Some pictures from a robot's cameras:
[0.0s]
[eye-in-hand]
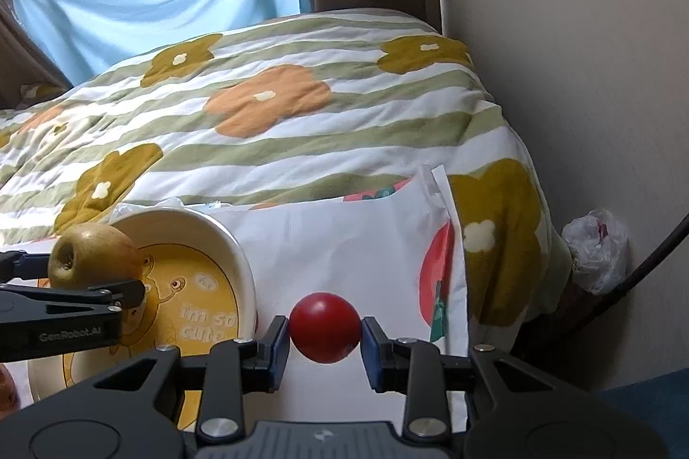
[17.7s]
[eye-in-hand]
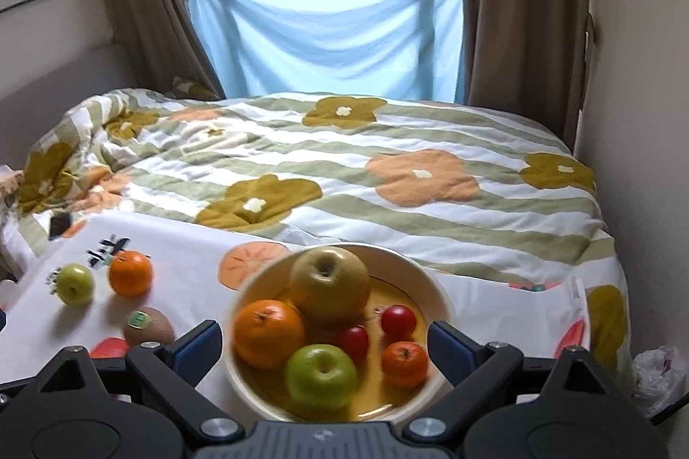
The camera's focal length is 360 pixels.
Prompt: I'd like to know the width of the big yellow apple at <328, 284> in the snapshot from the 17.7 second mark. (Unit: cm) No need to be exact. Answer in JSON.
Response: {"value_cm": 7}

